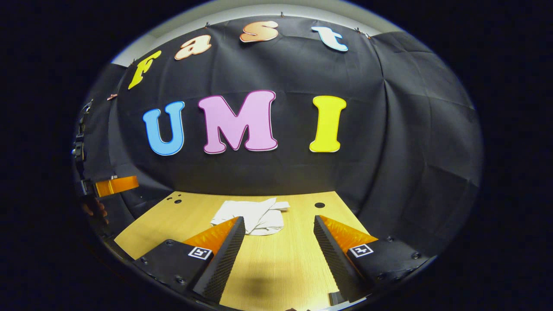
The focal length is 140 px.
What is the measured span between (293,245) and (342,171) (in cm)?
51.8

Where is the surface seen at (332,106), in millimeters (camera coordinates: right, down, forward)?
(265, -287, 578)

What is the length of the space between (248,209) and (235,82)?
2.205ft

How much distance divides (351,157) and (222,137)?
2.256ft

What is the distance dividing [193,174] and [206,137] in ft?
0.886

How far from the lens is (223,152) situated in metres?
0.645

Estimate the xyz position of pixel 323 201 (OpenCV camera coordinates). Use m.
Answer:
(0.249, 0.261, 0.685)

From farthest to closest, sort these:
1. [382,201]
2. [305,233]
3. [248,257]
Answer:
[382,201] > [305,233] > [248,257]

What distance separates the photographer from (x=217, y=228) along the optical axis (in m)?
0.110

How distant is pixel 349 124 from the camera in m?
0.619

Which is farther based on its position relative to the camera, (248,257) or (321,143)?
(321,143)

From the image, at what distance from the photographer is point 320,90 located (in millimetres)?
563

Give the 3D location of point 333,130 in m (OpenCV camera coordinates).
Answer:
(0.272, -0.156, 0.621)

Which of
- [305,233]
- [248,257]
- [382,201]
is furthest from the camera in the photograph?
[382,201]

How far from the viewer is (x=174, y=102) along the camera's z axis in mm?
520

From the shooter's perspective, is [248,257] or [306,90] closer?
[248,257]

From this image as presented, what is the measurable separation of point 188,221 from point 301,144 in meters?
0.707

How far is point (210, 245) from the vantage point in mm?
77

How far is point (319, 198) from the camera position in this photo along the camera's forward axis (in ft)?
2.353

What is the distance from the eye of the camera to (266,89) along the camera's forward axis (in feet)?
1.812

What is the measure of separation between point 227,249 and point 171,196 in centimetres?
95.9

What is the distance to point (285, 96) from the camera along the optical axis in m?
0.569
